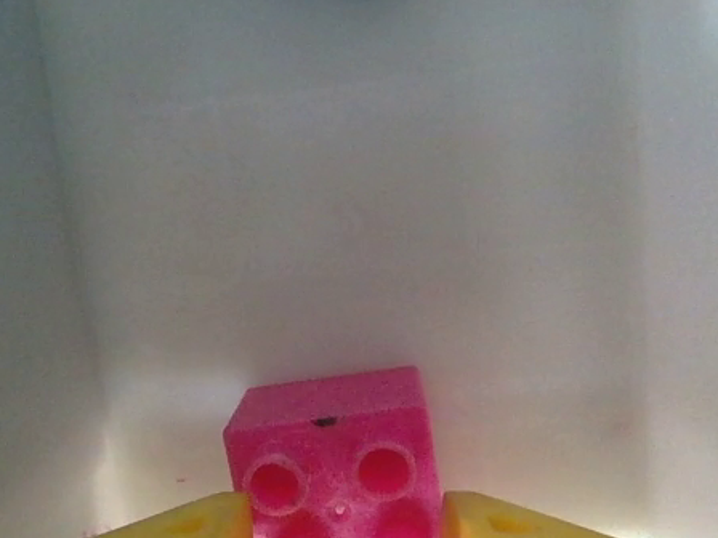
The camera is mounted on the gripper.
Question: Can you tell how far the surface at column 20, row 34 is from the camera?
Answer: 3.8 inches.

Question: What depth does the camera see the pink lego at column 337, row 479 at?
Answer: 3.7 inches.

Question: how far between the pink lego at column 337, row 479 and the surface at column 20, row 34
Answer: 3.3 inches.

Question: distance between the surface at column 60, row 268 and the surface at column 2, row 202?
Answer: 0.7 inches.

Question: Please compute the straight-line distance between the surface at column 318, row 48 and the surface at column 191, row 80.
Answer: 0.9 inches.

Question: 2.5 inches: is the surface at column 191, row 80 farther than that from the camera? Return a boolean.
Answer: True

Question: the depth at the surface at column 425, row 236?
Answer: 4.3 inches.

